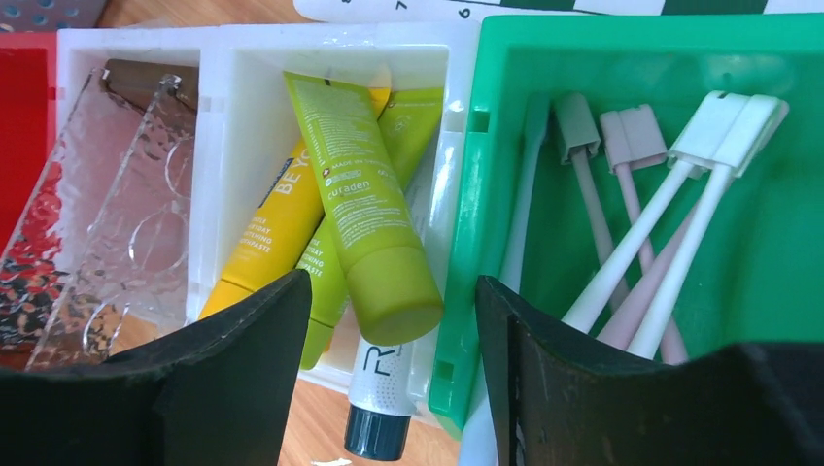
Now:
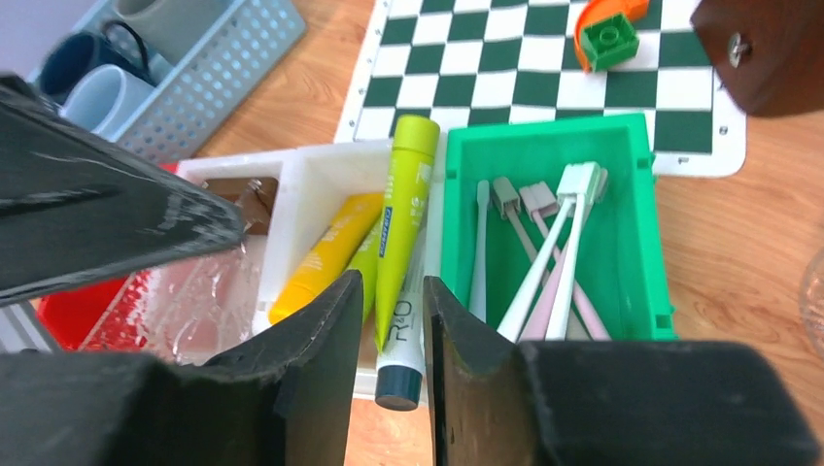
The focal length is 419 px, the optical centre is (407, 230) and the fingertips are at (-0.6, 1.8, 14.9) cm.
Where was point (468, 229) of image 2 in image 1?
[503, 185]
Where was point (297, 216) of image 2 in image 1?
[231, 153]
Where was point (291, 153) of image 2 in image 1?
[213, 36]
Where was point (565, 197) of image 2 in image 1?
[685, 157]
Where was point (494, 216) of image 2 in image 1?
[549, 158]
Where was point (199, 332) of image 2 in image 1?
[116, 315]
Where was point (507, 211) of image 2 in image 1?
[574, 155]
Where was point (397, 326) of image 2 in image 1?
[378, 350]
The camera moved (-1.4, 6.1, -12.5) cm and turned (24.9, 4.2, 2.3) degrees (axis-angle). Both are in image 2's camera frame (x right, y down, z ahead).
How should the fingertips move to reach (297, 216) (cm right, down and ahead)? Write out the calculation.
In image 1: (231, 153)
Lens distortion: small
Corrected for the turn = (231, 153) rotated by (-24.9, -4.2, -2.3) degrees = (190, 347)
Disparity in y = 347 − 216 = 131 px
Pixels from centre = 347 − 230 = 117 px
Depth = (focal length × move down − pixels from centre × move ahead) ÷ disparity = (419 × 6.1 − 117 × (-12.5)) ÷ 131 = (2555.9 − (-1462.5)) ÷ 131 = 4018.4 ÷ 131 = 30.7 cm
Right of the camera = (x − centre x) × depth ÷ focal length = (297 − 407) × 30.7 ÷ 419 = -8.1 cm
Down from the camera = (y − centre y) × depth ÷ focal length = (216 − 230) × 30.7 ÷ 419 = -1.0 cm
From the fingertips = (right, down, depth) − fingertips = (-8.1, -1.0, 30.7) − (-0.6, 1.8, 14.9) = (-7.5, -2.8, 15.8) cm
Would the fingertips close on that exact spot? no
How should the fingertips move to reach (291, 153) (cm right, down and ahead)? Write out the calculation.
In image 1: (213, 36)
Lens distortion: small
Corrected for the turn = (213, 36) rotated by (-24.9, -4.2, -2.3) degrees = (190, 235)
Disparity in x = 190 − 291 = -101 px
Pixels from centre = 190 − 407 = -217 px
Depth = (focal length × move right − pixels from centre × move ahead) ÷ disparity = (419 × (-1.4) − (-217) × (-12.5)) ÷ (-101) = (-586.6 − 2712.5) ÷ (-101) = -3299.1 ÷ (-101) = 32.7 cm
Right of the camera = (x − centre x) × depth ÷ focal length = (291 − 407) × 32.7 ÷ 419 = -9.1 cm
Down from the camera = (y − centre y) × depth ÷ focal length = (153 − 230) × 32.7 ÷ 419 = -6.0 cm
From the fingertips = (right, down, depth) − fingertips = (-9.1, -6.0, 32.7) − (-0.6, 1.8, 14.9) = (-8.5, -7.8, 17.8) cm
Would the fingertips close on that exact spot? no
